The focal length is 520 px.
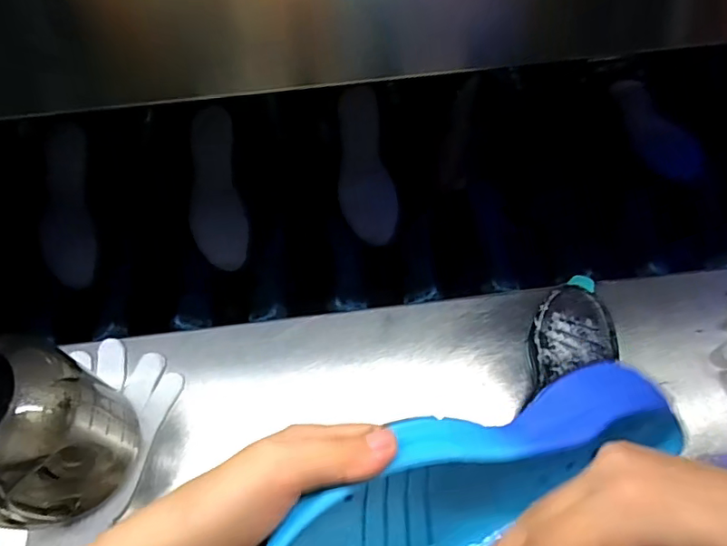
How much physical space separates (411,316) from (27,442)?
0.365 meters

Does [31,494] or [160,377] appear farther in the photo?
[160,377]

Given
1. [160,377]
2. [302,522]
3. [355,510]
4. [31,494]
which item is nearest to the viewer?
[302,522]

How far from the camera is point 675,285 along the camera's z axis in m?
0.578

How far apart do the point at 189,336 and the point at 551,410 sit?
0.414 m

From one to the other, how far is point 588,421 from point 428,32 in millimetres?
616

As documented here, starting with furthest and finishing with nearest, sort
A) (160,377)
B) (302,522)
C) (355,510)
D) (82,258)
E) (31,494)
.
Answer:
(82,258) → (160,377) → (31,494) → (355,510) → (302,522)

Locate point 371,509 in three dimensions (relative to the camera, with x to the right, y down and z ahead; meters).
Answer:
(0.003, 0.106, 0.236)

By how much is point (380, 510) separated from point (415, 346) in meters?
0.323

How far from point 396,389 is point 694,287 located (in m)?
0.353

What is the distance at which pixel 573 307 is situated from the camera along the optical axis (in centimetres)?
55.7

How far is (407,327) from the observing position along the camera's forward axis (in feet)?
1.875

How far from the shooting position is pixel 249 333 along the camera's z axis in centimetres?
57.1

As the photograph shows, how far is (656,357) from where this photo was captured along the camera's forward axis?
542 mm

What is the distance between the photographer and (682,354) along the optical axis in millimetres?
552

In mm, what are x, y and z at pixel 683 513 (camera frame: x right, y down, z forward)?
(112, 84, 183)

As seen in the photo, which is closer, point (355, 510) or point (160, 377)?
point (355, 510)

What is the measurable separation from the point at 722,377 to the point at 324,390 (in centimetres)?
41.6

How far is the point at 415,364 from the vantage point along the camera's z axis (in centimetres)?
55.0

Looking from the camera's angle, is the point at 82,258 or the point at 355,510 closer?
the point at 355,510

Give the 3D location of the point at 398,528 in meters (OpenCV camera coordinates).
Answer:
(0.017, 0.122, 0.251)

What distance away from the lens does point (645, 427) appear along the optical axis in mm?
291

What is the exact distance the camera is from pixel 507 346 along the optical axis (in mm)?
543
